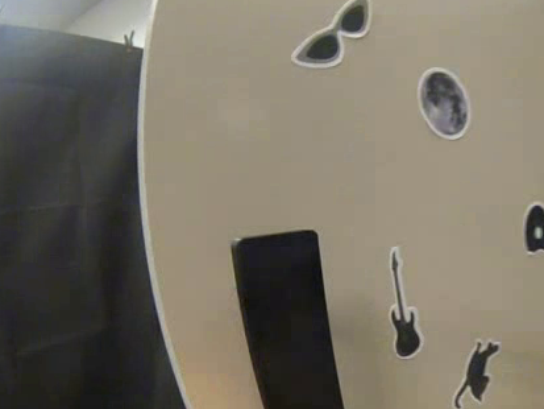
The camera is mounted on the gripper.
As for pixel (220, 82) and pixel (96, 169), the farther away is pixel (96, 169).
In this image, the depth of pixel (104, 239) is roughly 111.2 centimeters.
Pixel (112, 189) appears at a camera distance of 115.0 centimeters.
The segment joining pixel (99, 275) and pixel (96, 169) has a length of 31.3 centimeters.
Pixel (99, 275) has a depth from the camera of 108.1 centimeters.
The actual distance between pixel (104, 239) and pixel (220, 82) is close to 104.9 centimeters.
